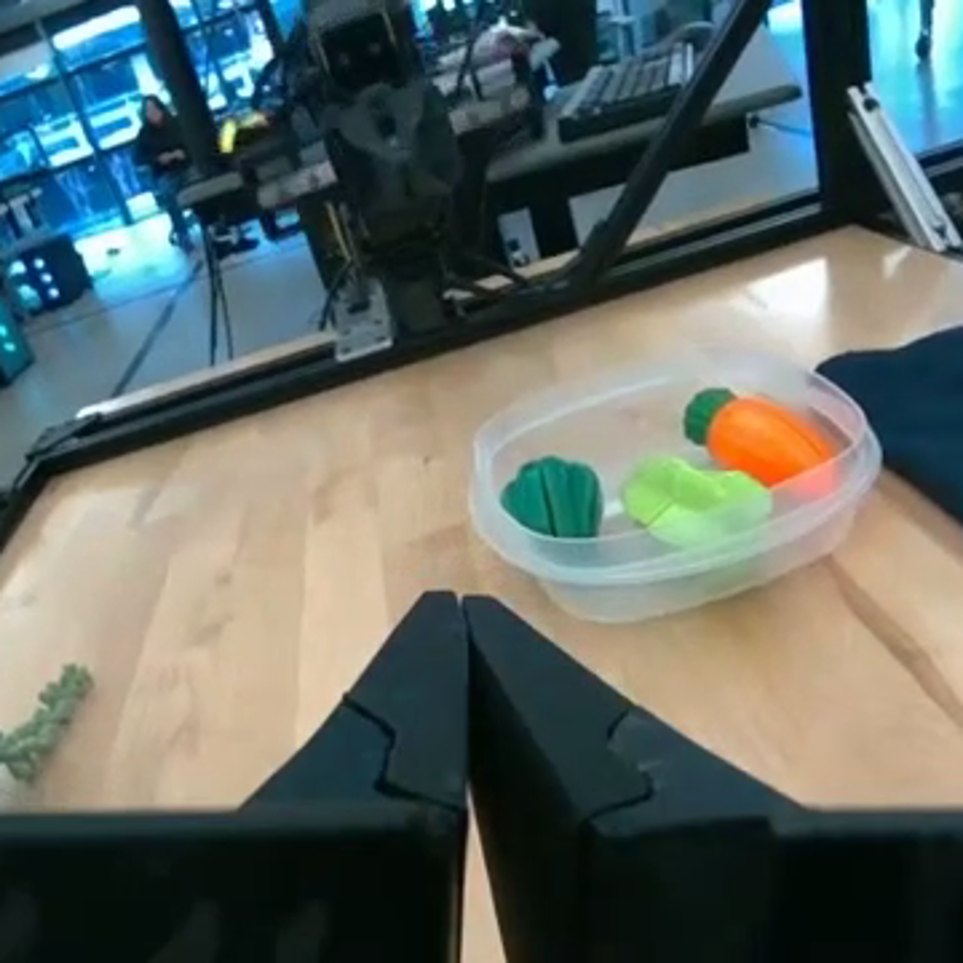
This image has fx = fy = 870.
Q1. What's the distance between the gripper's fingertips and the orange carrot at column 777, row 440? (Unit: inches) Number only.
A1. 13.0

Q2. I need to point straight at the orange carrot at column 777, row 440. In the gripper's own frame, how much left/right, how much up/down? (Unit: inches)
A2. 6.5 to the right, 2.2 down

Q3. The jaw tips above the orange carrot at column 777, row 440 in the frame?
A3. no

